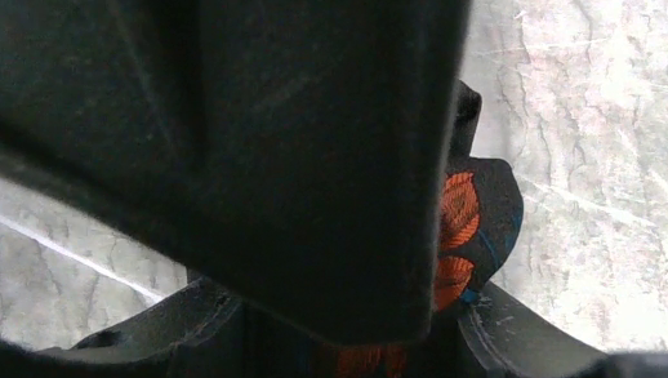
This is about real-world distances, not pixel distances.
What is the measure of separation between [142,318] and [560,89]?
12.8cm

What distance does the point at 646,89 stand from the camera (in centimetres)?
15.8

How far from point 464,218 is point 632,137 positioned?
0.09 metres

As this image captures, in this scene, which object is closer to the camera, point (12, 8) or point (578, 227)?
point (12, 8)

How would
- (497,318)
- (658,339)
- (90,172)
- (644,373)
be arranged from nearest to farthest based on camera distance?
1. (644,373)
2. (90,172)
3. (497,318)
4. (658,339)

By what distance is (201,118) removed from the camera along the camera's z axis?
0.05 m

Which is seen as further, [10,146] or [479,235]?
[479,235]

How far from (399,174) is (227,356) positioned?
0.139 feet

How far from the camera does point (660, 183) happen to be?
6.14 inches

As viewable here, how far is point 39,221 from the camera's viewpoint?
16.1 centimetres

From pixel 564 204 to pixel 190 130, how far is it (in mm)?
133

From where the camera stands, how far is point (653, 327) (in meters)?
0.15

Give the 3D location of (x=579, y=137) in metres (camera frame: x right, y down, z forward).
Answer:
(0.072, -0.015, 0.158)

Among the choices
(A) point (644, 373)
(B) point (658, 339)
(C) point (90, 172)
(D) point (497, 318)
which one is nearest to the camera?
(A) point (644, 373)

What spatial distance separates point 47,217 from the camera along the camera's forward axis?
161 millimetres

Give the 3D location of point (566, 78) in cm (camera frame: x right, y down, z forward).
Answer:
(6.9, -3.3, 15.9)

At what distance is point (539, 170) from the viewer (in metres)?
0.16

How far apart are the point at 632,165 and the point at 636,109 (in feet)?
0.06

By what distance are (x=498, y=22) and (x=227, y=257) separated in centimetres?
13.1

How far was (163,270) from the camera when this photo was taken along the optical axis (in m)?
0.16

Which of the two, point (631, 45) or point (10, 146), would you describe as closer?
point (10, 146)

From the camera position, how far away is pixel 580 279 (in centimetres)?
15.5

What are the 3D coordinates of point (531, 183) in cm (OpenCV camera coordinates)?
(5.8, -0.2, 15.7)
